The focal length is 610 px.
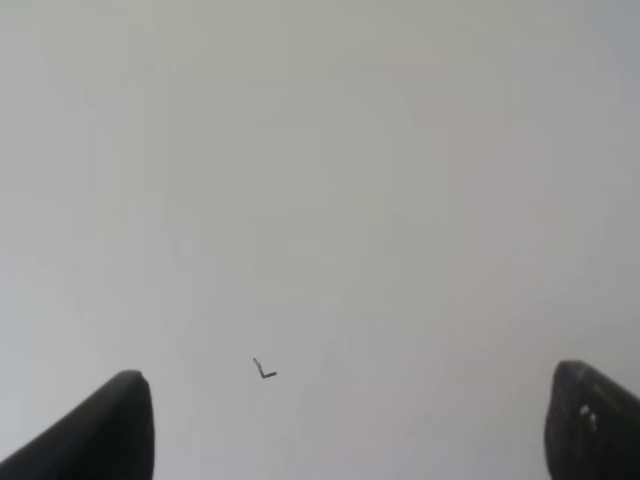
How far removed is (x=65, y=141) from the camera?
0.381m

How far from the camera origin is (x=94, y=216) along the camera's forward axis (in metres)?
0.365

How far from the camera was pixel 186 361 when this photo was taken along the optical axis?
0.338 m

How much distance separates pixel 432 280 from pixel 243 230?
0.115 m

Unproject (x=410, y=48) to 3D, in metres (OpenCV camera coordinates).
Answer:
(0.060, -0.124, 0.402)

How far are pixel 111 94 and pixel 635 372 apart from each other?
0.352 m

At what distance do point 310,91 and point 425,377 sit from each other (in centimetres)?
19.1

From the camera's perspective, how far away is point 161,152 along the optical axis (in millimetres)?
379

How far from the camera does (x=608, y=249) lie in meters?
0.360

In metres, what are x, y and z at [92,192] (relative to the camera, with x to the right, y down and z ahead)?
(-0.137, -0.027, 0.370)

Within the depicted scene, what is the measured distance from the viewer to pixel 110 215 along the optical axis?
365mm

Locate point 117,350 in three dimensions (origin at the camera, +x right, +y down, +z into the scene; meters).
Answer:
(-0.112, 0.063, 0.339)

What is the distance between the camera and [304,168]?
0.375 m

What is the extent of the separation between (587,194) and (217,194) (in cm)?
22.4

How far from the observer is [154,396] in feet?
1.086

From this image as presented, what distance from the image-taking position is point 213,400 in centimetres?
33.1

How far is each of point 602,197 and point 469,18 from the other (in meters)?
0.146

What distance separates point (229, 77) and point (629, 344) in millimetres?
288
